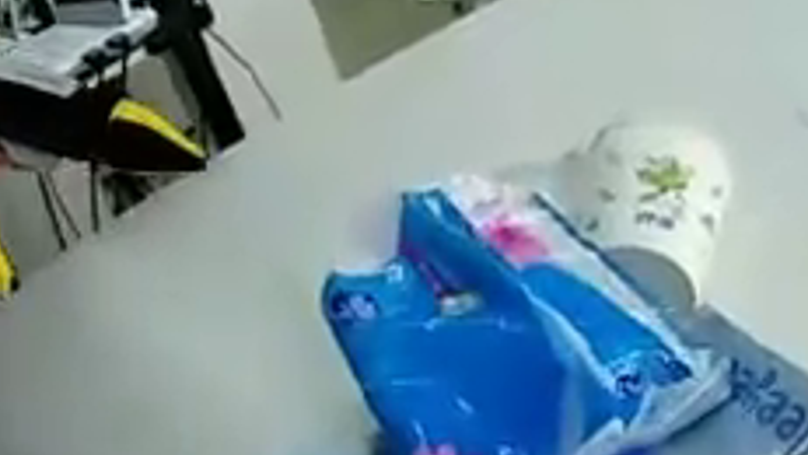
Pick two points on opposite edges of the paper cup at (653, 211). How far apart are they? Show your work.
Real size ~ 6.7 cm
Endpoints: (572, 190), (718, 228)
Apparent size = sqrt((718 - 572)**2 + (228 - 190)**2) = 151 px
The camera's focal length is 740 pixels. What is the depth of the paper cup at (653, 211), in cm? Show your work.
Depth = focal length * real size / apparent size = 740 * 6.7 / 151 = 32.8 cm
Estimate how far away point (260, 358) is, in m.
0.379
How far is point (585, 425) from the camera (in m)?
0.207
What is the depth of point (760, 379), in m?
0.223
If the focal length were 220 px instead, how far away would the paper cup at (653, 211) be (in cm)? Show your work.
Depth = focal length * real size / apparent size = 220 * 6.7 / 151 = 9.8 cm
